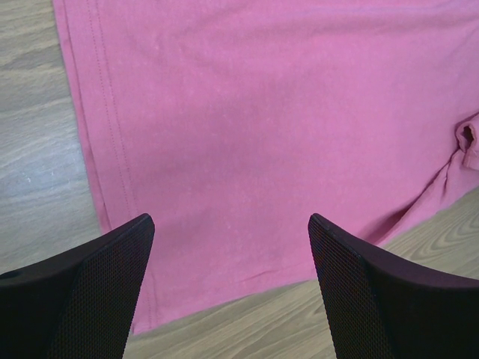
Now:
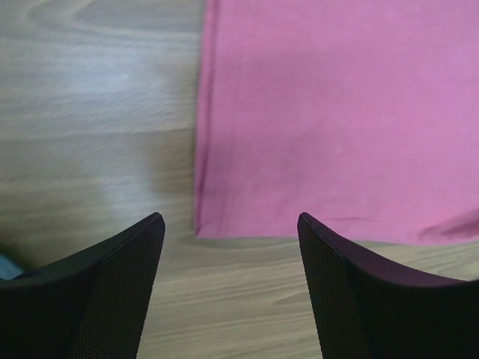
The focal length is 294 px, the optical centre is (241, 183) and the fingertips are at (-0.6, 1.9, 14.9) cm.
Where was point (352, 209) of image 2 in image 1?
[258, 266]
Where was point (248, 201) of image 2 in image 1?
[168, 290]
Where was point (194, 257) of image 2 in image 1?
[139, 352]
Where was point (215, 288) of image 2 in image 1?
out of view
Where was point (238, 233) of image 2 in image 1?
[169, 318]
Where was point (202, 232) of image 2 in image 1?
[136, 330]
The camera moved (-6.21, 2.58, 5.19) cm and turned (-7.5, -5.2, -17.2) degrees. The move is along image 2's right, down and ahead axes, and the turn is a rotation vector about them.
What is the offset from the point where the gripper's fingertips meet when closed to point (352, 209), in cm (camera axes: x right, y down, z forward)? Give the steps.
Same point in image 1: (258, 266)
Lens distortion: small
Corrected for the turn = (258, 266) rotated by (7.5, 5.2, 17.2) degrees = (265, 232)
Shift in x = 265 - 352 = -87 px
Pixels from centre = 265 - 241 = 24 px
Depth = (focal length × move right - pixels from centre × move ahead) / shift = (294 × (-6.21) - 24 × 5.19) / (-87) = (-1825.74 - 124.56) / (-87) = -1950.3 / (-87) = 22.4 cm
Right of the camera = (x - centre x) × depth / focal length = (352 - 241) × 22.4 / 294 = 8.5 cm
Down from the camera = (y - centre y) × depth / focal length = (209 - 183) × 22.4 / 294 = 2.0 cm
From the fingertips = (right, down, depth) - fingertips = (8.5, 2.0, 22.4) - (-0.6, 1.9, 14.9) = (9.1, 0.1, 7.5) cm
Between the fingers? no
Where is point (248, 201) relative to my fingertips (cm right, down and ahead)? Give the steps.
Same point in image 1: (168, 290)
Lens distortion: small
Corrected for the turn = (168, 290) rotated by (7.5, 5.2, 17.2) degrees = (176, 226)
Shift in x = 176 - 248 = -72 px
Pixels from centre = 176 - 241 = -65 px
Depth = (focal length × move right - pixels from centre × move ahead) / shift = (294 × (-6.21) - (-65) × 5.19) / (-72) = (-1825.74 - (-337.35)) / (-72) = -1488.39 / (-72) = 20.7 cm
Right of the camera = (x - centre x) × depth / focal length = (248 - 241) × 20.7 / 294 = 0.5 cm
Down from the camera = (y - centre y) × depth / focal length = (201 - 183) × 20.7 / 294 = 1.3 cm
From the fingertips = (right, down, depth) - fingertips = (0.5, 1.3, 20.7) - (-0.6, 1.9, 14.9) = (1.1, -0.6, 5.8) cm
Between the fingers? no
